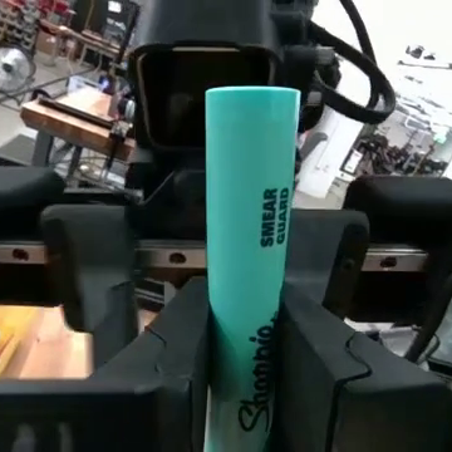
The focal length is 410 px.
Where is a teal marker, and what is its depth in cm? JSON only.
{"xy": [251, 215], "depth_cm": 7.5}
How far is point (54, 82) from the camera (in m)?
4.826
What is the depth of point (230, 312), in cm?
8.2
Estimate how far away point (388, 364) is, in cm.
6.3
